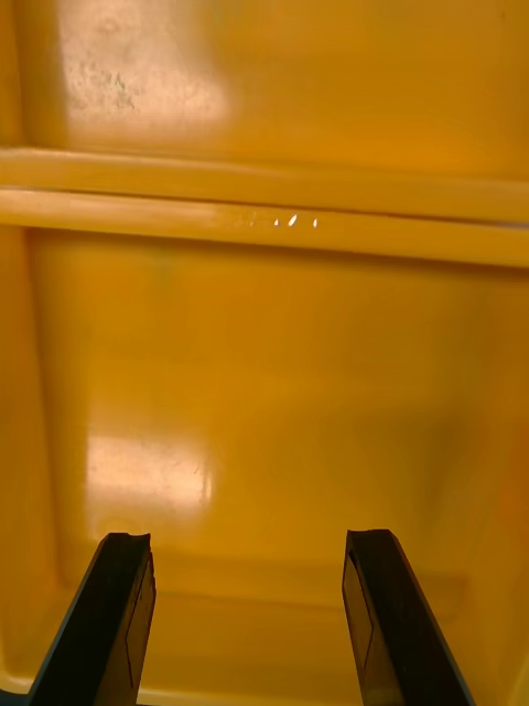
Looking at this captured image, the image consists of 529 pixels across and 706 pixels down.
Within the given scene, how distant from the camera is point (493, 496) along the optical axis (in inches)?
11.20

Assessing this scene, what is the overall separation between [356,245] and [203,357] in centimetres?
12.3

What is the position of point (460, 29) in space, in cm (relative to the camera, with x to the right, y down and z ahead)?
(9.9, -15.0, 20.4)

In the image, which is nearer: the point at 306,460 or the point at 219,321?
the point at 219,321

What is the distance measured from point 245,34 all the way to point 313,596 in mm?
360

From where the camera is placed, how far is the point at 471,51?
0.680ft

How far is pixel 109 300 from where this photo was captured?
0.255 metres

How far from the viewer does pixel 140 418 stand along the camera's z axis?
0.280 m

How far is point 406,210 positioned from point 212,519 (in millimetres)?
237

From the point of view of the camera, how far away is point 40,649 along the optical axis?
28.5cm

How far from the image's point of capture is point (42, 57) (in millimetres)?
218

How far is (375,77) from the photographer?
0.698ft

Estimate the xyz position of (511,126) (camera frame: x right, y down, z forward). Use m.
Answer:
(0.131, -0.109, 0.217)

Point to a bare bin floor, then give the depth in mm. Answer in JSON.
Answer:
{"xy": [266, 385], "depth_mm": 267}

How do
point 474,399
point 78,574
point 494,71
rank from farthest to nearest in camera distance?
1. point 78,574
2. point 474,399
3. point 494,71

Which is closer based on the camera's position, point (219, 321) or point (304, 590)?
point (219, 321)

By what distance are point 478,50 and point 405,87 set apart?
0.121 feet

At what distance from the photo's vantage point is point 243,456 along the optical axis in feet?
0.934
